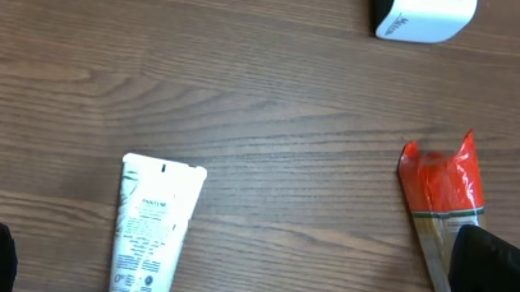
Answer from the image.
I need the approach-axis distance from the fingertips to the cream tube at pixel (x=161, y=185). No need to be exact. Use a full sentence.
The forward distance from the fingertips along the gripper's axis to the cream tube at pixel (x=161, y=185) is 0.23m.
The cream tube at pixel (x=161, y=185): left or right of the hand? Use a full sentence.
To line up with the cream tube at pixel (x=161, y=185), the gripper must shift left.
